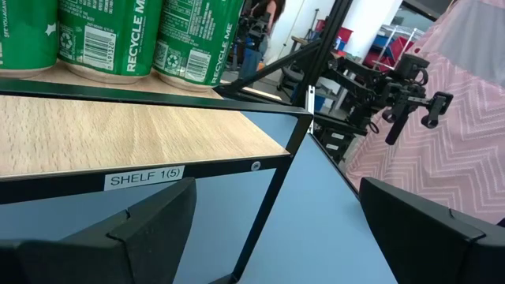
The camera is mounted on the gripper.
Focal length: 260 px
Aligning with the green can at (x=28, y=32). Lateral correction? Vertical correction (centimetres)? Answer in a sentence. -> I'd say 13.6 centimetres left and 6.6 centimetres up.
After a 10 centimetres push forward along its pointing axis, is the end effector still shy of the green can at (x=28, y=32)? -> Nope
